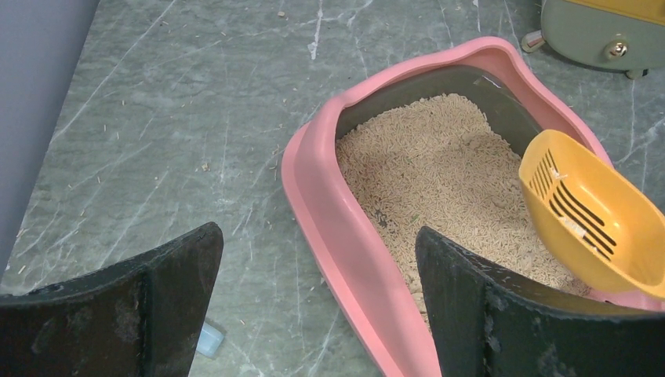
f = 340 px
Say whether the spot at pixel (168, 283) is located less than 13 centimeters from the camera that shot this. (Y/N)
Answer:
Y
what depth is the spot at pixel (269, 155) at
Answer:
About 39 centimeters
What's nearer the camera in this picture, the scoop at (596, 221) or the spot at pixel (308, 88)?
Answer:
The scoop at (596, 221)
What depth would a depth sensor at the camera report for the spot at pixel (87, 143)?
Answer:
About 37 centimeters
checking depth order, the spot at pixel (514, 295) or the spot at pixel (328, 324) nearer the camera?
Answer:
The spot at pixel (514, 295)
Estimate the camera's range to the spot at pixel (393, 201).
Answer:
About 37 centimeters
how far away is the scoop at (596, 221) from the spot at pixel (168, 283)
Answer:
About 28 centimeters
